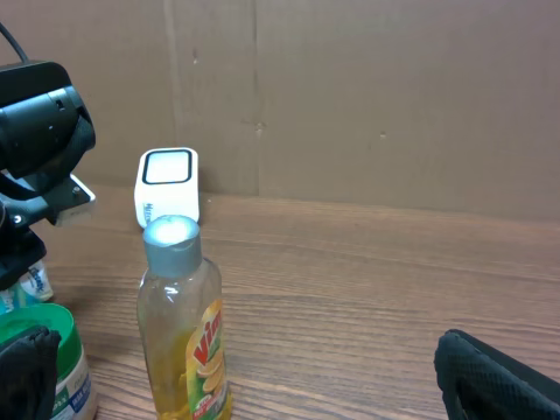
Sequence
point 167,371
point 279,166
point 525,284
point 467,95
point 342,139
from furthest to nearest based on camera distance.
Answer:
point 279,166, point 342,139, point 467,95, point 525,284, point 167,371

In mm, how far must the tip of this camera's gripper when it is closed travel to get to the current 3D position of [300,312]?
304

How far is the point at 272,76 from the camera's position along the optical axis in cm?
57.4

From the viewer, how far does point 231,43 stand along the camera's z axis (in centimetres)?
56.6

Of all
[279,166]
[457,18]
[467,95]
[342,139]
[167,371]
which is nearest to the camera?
[167,371]

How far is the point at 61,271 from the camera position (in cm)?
44.6

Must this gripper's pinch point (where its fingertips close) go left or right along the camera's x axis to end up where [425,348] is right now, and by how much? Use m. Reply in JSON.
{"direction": "right", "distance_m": 0.136}

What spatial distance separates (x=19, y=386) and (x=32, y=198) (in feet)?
0.814

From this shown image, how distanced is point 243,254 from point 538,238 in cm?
40.2

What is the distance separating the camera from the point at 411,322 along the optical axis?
378 mm

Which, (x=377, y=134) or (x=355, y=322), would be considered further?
(x=377, y=134)

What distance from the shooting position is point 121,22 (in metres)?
0.586

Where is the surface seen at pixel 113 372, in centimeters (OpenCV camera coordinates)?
(-14.2, 13.9, 31.2)

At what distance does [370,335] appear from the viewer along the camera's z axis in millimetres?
361

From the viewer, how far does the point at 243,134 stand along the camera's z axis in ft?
2.042

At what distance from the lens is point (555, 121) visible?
523 mm

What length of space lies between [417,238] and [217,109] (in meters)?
0.364

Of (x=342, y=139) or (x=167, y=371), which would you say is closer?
(x=167, y=371)

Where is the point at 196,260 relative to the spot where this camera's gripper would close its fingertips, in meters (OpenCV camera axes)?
(-0.041, -0.006, 0.118)

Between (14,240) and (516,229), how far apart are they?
1.994 ft

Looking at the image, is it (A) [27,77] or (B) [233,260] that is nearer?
(A) [27,77]

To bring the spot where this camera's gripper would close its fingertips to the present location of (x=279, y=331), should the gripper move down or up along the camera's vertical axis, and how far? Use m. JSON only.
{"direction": "down", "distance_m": 0.082}

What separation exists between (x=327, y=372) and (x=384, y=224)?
296 mm

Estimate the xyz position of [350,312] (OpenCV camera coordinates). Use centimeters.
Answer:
(7.1, 10.4, 39.1)

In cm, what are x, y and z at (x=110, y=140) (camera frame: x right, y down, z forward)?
(-31.6, -12.9, 68.3)

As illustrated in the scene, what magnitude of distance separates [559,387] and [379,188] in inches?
22.02

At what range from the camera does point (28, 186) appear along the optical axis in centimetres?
27.7
